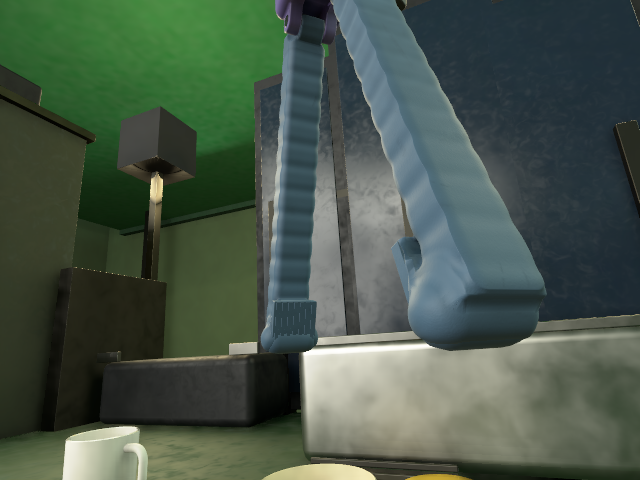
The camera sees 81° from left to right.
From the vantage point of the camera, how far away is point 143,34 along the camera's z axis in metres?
2.304

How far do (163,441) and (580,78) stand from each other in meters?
1.407

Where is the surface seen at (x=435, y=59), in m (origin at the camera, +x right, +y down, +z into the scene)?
(0.369, -0.577, 1.206)

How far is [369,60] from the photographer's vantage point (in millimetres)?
187

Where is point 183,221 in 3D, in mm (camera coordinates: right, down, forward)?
(-1949, -264, 5390)

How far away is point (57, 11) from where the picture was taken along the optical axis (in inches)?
83.35

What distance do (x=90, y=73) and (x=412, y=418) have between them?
9.849ft

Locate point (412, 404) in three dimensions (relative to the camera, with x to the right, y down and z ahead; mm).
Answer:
(141, 251, 577)

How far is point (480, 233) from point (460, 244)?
0.039 feet

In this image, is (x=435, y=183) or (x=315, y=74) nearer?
(x=435, y=183)

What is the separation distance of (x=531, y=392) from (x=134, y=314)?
1308 millimetres

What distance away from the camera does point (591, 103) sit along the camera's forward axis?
1.000 meters

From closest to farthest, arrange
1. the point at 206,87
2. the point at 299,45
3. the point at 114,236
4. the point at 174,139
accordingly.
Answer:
the point at 299,45
the point at 174,139
the point at 206,87
the point at 114,236

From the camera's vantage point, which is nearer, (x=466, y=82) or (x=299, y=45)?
(x=299, y=45)

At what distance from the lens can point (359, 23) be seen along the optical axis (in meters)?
0.198

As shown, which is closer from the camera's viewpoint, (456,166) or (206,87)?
(456,166)

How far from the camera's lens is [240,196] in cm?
481.9

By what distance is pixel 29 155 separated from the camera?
1212mm

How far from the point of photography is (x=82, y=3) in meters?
2.079

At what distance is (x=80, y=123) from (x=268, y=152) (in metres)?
2.589

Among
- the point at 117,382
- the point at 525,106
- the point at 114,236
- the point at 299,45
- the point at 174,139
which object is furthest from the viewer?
the point at 114,236

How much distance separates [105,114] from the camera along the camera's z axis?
3.035 m

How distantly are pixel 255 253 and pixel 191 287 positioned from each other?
3.511ft
